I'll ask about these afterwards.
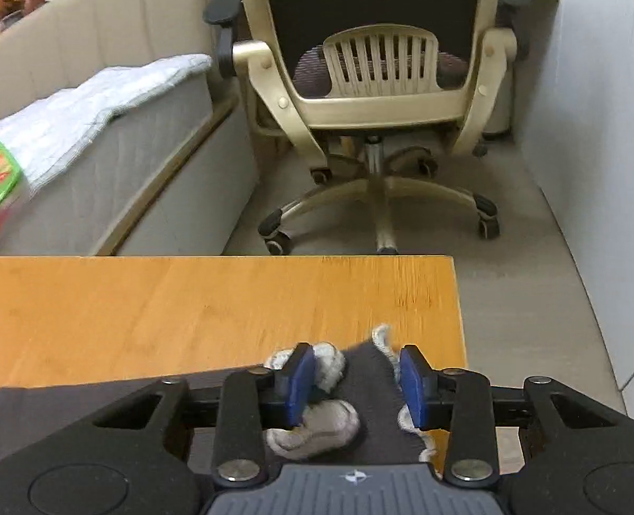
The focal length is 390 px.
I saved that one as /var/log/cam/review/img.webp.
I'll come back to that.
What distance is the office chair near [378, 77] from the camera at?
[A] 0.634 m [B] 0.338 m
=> A
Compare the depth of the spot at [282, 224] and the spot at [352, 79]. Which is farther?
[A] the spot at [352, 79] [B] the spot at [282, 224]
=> B
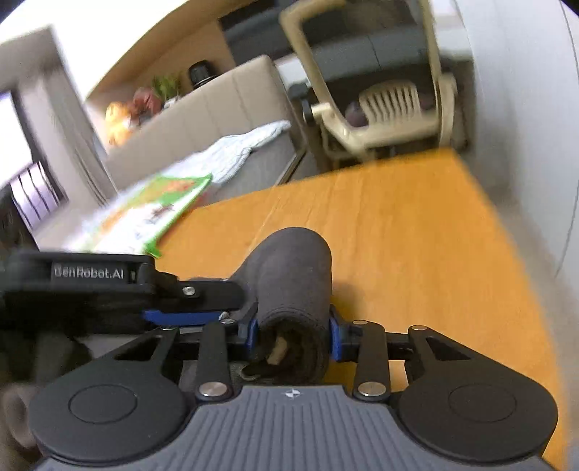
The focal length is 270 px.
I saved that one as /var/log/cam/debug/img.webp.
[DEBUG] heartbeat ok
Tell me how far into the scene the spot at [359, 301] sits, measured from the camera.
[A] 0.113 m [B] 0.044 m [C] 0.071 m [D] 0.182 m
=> D
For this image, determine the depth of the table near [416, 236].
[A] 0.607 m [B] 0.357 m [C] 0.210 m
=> C
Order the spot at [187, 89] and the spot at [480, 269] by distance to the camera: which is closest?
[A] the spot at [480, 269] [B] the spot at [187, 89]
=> A
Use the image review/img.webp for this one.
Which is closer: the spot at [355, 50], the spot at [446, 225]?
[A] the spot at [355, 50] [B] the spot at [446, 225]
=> A
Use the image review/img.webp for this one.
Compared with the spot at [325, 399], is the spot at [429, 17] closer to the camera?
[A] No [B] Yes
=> A
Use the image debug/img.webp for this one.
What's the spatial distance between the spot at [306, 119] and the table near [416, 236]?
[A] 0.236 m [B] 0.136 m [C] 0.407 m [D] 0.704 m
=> D
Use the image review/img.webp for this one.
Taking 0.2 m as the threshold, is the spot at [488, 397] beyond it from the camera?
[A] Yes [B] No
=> B
